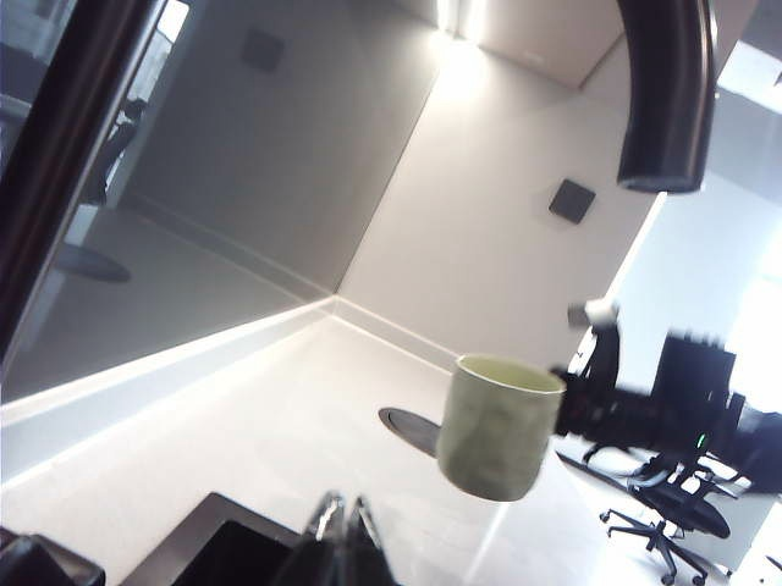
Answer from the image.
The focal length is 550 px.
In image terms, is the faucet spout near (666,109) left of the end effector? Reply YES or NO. NO.
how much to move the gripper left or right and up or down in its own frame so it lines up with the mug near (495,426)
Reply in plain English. Move the gripper 3.0 in to the right and 8.0 in down.
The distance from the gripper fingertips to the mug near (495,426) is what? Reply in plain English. 12.9 in away.
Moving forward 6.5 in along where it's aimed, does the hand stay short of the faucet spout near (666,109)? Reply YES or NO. NO.
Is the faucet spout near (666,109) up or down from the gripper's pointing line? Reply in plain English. Shift up.
